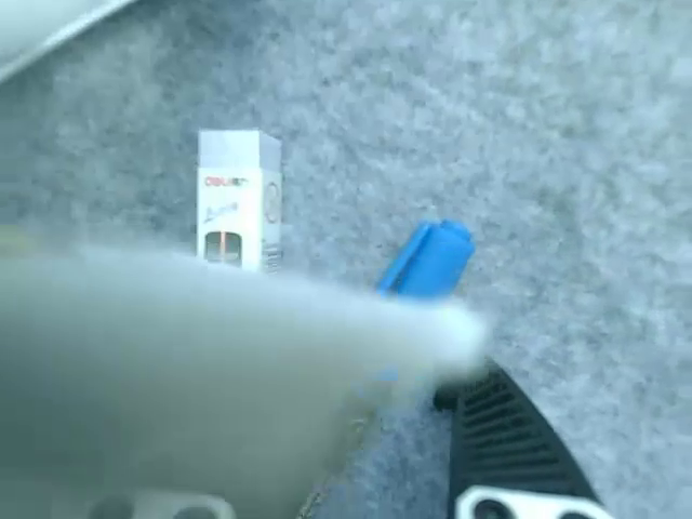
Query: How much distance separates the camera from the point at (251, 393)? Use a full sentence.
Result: In this image, the depth of the point at (251, 393) is roughly 11.6 centimetres.
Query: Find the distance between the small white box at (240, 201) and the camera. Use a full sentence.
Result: The distance between the lens and the small white box at (240, 201) is 11.1 centimetres.
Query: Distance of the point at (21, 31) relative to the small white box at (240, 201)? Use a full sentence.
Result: The distance from the small white box at (240, 201) to the point at (21, 31) is 8.8 centimetres.
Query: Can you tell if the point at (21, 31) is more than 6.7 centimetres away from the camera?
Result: Yes
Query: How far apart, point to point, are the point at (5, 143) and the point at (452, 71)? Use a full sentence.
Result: Measured point to point, the point at (5, 143) and the point at (452, 71) are 12.6 centimetres apart.
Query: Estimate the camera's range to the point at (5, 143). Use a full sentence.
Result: The camera's distance to the point at (5, 143) comes out to 14.0 centimetres.
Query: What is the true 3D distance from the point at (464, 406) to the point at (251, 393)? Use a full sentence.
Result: The actual distance between the point at (464, 406) and the point at (251, 393) is close to 5.1 centimetres.
